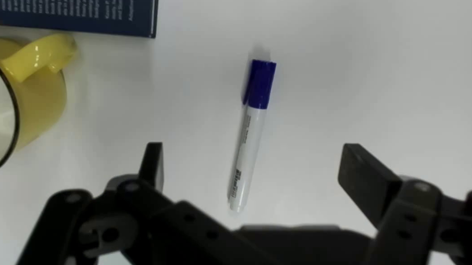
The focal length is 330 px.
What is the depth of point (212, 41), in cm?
26.3
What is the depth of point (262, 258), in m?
0.074
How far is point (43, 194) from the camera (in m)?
0.306
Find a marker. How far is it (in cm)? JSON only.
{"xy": [251, 141], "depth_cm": 27.0}
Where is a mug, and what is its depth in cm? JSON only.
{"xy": [42, 100], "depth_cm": 23.1}
